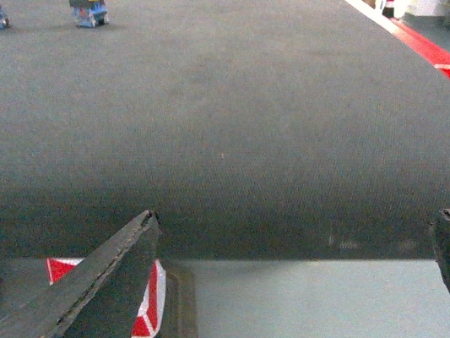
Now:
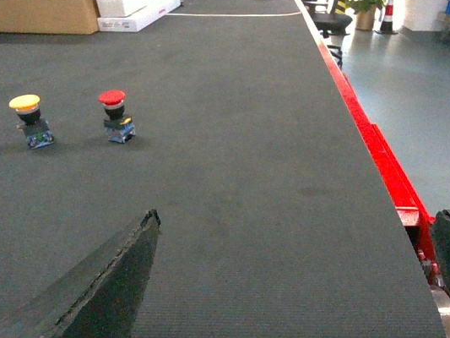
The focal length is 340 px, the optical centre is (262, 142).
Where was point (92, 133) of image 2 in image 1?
[57, 22]
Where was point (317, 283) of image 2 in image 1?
[337, 115]
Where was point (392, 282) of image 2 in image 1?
[440, 114]
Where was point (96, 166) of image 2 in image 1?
[56, 39]
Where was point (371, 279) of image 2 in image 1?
[411, 112]
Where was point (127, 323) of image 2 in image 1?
on the gripper
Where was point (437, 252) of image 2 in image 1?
on the gripper
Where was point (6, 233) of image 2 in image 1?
out of view
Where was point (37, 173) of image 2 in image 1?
out of view
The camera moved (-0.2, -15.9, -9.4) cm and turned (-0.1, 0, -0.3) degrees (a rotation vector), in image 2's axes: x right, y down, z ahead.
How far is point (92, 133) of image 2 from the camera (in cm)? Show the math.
Match in image 1: (57, 22)
Lens distortion: small
Corrected for the turn = (57, 22) rotated by (0.1, 0, 0.3) degrees = (58, 20)
Disparity in y = 20 - 133 = -113 px
Pixels from centre = 20 - 142 = -122 px
Depth = (focal length · move down - pixels from centre · move ahead) / disparity = (340 · (-15.9) - (-122) · (-9.4)) / (-113) = (-5406 - 1146.8) / (-113) = -6552.8 / (-113) = 58.0 cm
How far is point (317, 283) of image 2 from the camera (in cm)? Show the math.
Match in image 1: (337, 115)
Lens distortion: small
Corrected for the turn = (337, 115) rotated by (0.1, 0, 0.3) degrees = (337, 115)
Disparity in y = 115 - 283 = -168 px
Pixels from centre = 115 - 142 = -27 px
Depth = (focal length · move down - pixels from centre · move ahead) / disparity = (340 · (-15.9) - (-27) · (-9.4)) / (-168) = (-5406 - 253.8) / (-168) = -5659.8 / (-168) = 33.7 cm
